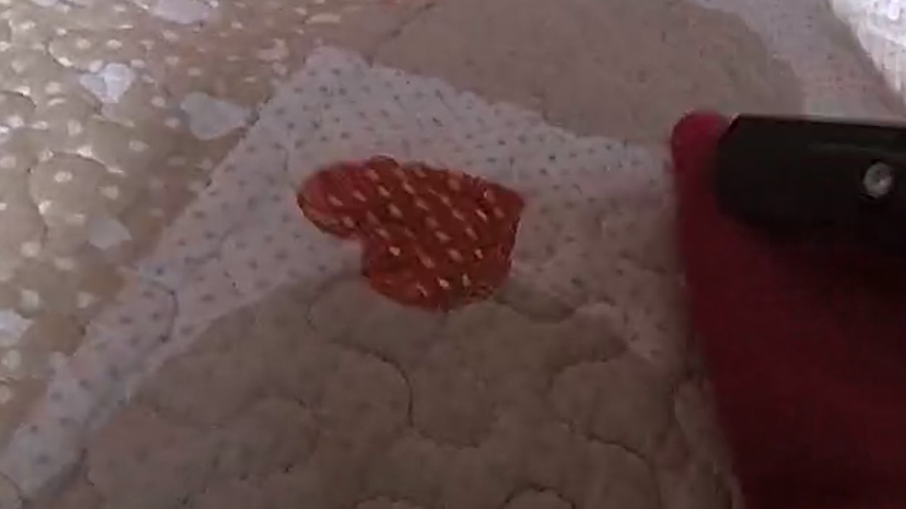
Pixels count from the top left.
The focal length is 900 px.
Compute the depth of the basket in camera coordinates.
I can't find the basket in this picture.
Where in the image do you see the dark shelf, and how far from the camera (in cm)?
There isn't a dark shelf in this view.
Locate the red heart and estimate the distance from the camera (cm).
(411, 229), 17.5 cm
Does the photo show a quilt? Return a boolean.
True
